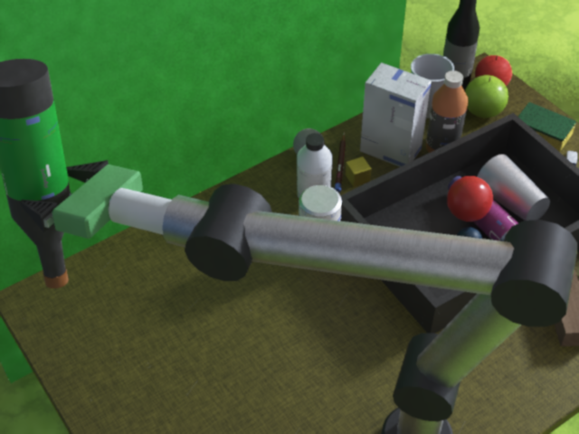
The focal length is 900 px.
### Could you tell me how far apart the spot at pixel (248, 391) and the sponge located at (548, 125) really are? Roughly is fine. Don't use digits.
seventy-five centimetres

### How far does the spot at pixel (534, 136) lie from the point of view of this shot? Roughly is fine. Don't use digits.
one hundred fifty-seven centimetres

### Estimate how far from the lens the bottle located at (313, 164) is. Roughly is fine. Don't use digits.
one hundred fifty centimetres

### Determine whether the spot at pixel (172, 300) is located at a distance greater than 300 centimetres from the camera. (Y/N)
N

### How far is the sponge located at (548, 125) from where the picture was taken? Roughly is fine. Don't use digits.
one hundred sixty-five centimetres

### Which is further off, the spot at pixel (441, 210) or the spot at pixel (248, 391)?
the spot at pixel (441, 210)

### What's the range from the camera to the spot at pixel (432, 89)? Roughly is fine. Don't use digits.
one hundred sixty-four centimetres

